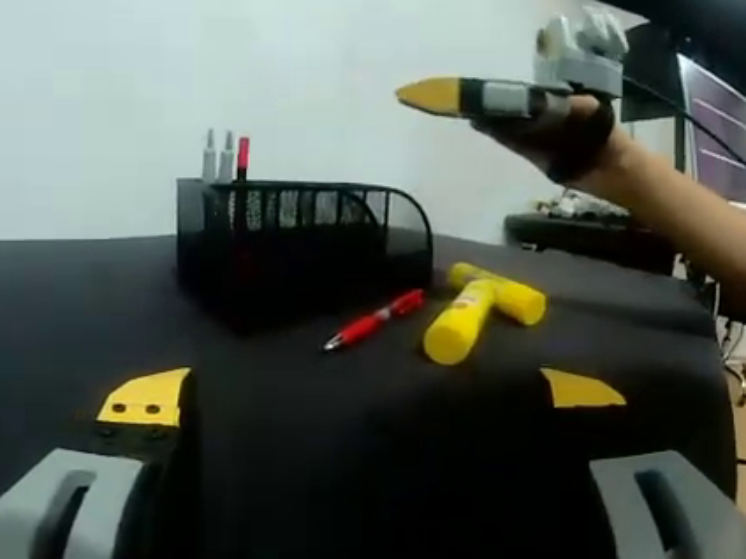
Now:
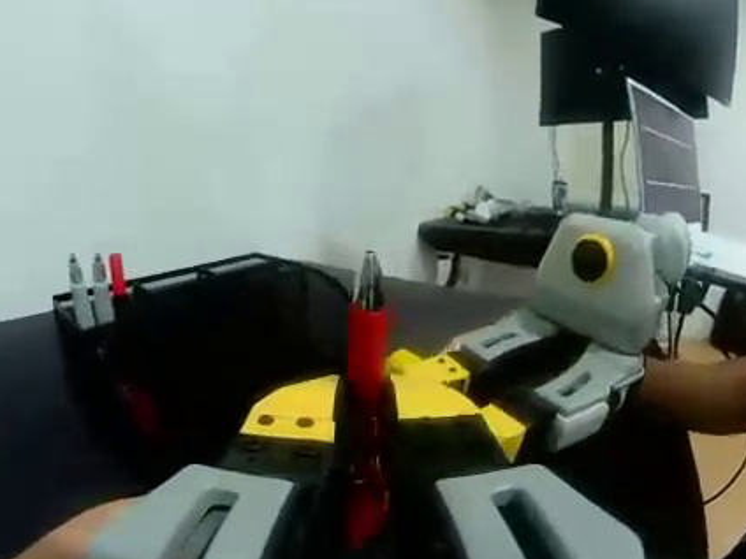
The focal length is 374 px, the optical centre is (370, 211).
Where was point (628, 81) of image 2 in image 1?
[684, 59]
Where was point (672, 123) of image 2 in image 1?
[735, 107]
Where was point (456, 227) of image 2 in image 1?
[541, 220]
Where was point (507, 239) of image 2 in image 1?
[589, 232]
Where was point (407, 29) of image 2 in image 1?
[494, 26]
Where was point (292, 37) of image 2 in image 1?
[388, 27]
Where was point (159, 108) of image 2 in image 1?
[271, 77]
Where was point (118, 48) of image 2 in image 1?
[236, 25]
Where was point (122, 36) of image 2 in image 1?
[239, 15]
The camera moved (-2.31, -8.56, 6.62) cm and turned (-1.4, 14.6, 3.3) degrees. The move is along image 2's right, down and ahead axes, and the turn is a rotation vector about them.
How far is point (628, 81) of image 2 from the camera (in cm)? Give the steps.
Same point in image 1: (684, 59)
Lens distortion: too large to triangulate
Estimated depth ≈ 42.9 cm
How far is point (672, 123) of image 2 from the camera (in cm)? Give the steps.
Same point in image 1: (735, 107)
Lens distortion: too large to triangulate
Estimated depth ≈ 49.7 cm
